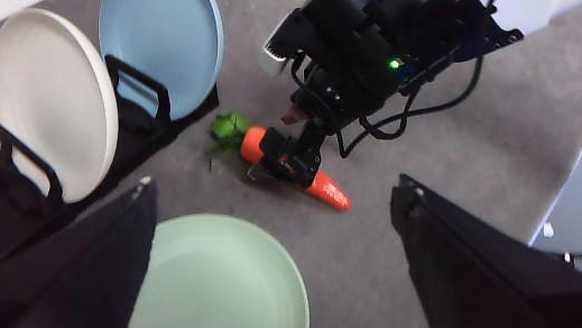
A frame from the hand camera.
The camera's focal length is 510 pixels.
How far does the hand need to go straight ahead to be even with the green plate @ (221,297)? -> Approximately 26.1 centimetres.
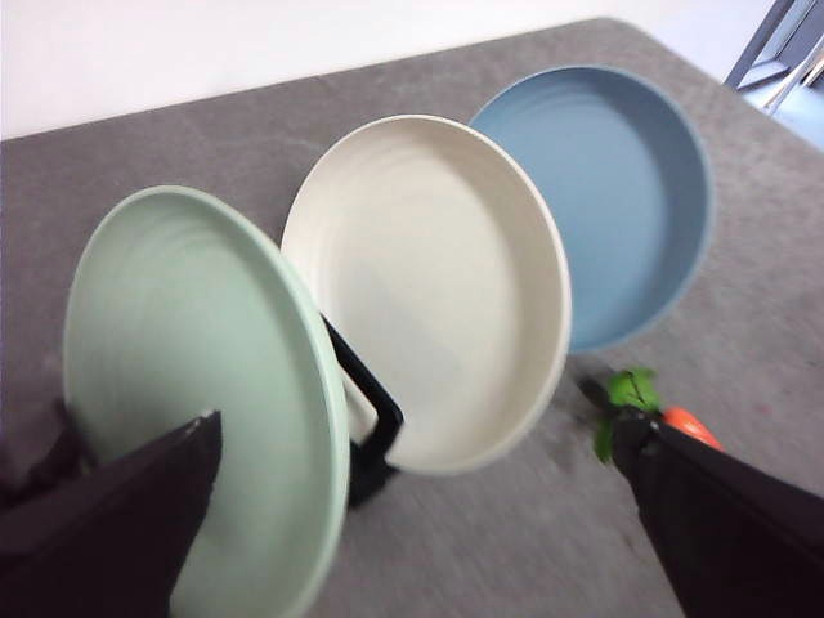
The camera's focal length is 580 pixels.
How far does the hand need to go straight ahead to be even with the green plate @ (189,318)? -> Approximately 13.8 centimetres.
